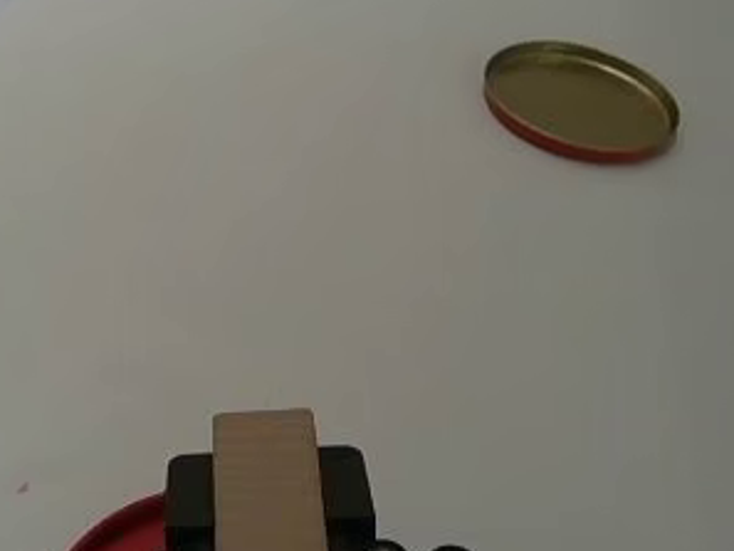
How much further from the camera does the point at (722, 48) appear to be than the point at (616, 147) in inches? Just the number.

2.5

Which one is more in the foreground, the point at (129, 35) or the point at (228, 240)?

point at (228, 240)

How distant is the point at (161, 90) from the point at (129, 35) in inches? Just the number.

1.3

